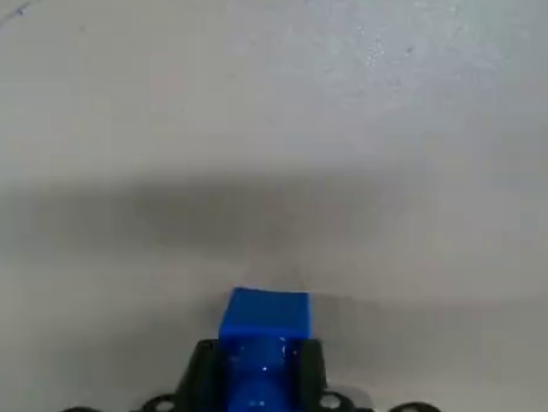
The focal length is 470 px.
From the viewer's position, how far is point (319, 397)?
0.365 feet

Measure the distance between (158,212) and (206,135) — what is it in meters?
0.036

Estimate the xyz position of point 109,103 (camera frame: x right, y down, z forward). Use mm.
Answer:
(-63, -39, 182)

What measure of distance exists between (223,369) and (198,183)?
0.232ft

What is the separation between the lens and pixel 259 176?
183 mm

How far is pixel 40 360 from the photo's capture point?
201 millimetres

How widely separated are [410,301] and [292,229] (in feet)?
0.182

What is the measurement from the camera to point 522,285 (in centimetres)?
18.3

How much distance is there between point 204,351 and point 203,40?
0.110m

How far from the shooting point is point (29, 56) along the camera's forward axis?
7.13 inches

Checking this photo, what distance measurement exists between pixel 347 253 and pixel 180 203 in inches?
2.70

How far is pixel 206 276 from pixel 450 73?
122mm

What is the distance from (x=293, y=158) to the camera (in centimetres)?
18.1

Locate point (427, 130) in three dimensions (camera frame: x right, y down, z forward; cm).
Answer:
(5.8, -2.9, 17.6)

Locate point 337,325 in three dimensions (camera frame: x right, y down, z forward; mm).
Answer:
(26, 48, 190)

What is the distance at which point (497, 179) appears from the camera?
0.177 m

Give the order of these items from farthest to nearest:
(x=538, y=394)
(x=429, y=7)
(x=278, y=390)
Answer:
(x=538, y=394) > (x=429, y=7) > (x=278, y=390)

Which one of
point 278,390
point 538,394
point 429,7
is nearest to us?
point 278,390

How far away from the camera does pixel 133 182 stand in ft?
0.612

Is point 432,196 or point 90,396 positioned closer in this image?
point 432,196

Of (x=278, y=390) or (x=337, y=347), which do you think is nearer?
(x=278, y=390)

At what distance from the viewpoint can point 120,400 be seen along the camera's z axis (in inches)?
7.95

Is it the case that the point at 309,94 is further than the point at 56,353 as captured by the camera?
No
